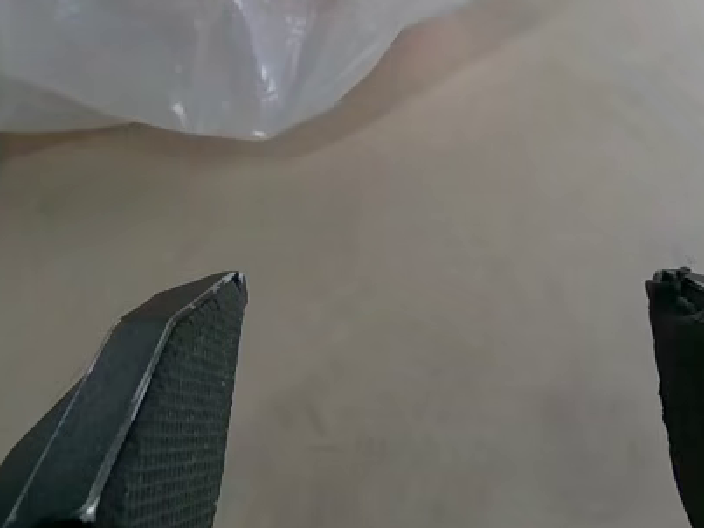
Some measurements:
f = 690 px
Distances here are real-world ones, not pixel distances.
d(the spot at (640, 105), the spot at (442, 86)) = 60 mm
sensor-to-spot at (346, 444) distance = 127 mm
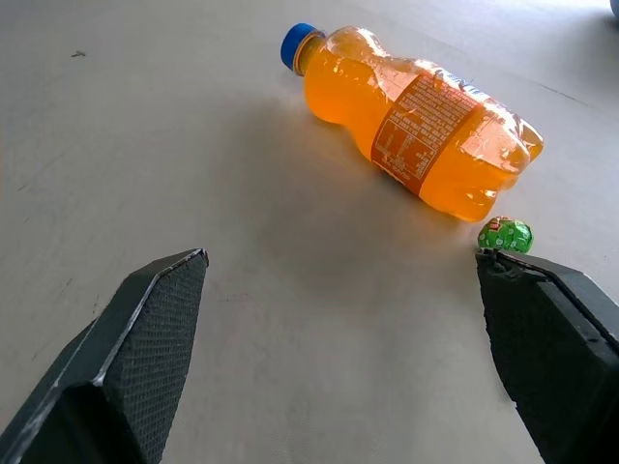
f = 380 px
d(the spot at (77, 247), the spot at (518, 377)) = 158 mm
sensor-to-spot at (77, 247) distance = 154 mm
